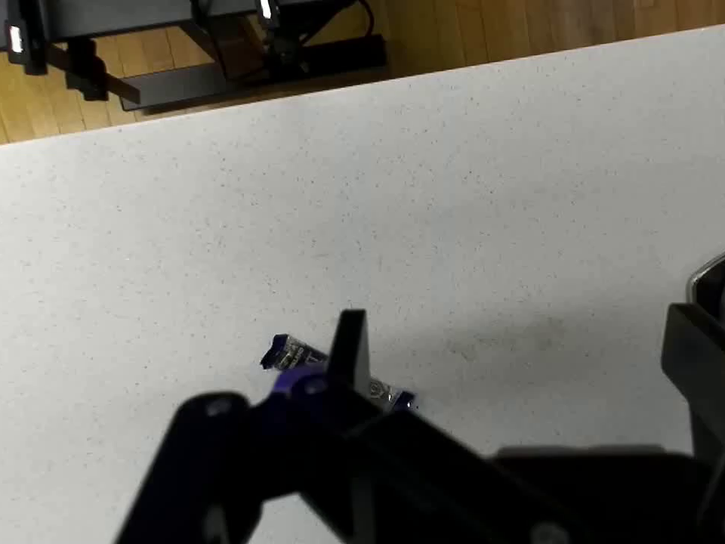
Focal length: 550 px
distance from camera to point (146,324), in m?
Maybe 0.580 meters.
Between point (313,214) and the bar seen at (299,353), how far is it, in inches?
Straight line: 5.7 inches.
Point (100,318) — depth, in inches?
Depth: 22.7 inches.
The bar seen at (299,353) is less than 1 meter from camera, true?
Yes.
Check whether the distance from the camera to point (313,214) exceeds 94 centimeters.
No.
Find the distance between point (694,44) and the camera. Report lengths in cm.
I'd say 55.7 centimeters.
